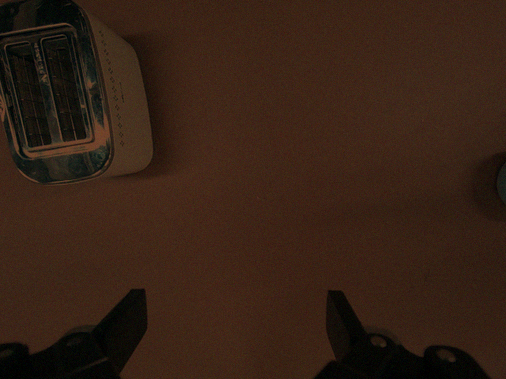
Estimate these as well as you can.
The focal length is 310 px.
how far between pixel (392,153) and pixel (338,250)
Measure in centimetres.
around 21.2 cm

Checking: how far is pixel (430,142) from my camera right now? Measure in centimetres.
around 57.1 cm

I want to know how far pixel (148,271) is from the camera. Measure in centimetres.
around 62.9 cm

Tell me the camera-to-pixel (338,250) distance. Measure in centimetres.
around 60.5 cm

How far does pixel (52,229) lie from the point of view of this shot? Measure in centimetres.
around 62.6 cm

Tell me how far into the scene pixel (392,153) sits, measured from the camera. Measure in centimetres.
around 57.6 cm

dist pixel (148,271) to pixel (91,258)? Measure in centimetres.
around 12.2 cm

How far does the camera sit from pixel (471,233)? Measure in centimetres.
around 58.9 cm

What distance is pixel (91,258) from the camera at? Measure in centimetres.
around 63.1 cm

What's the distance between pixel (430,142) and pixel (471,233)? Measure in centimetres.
around 19.6 cm

